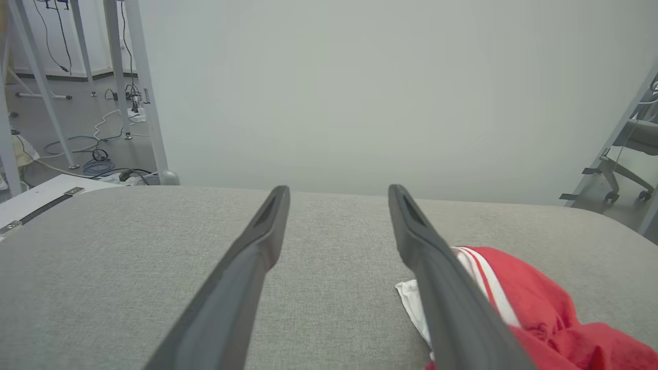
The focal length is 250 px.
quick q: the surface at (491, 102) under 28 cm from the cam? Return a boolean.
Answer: False
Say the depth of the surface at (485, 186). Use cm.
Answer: 71.3
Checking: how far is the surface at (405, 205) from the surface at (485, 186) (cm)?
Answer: 75.3
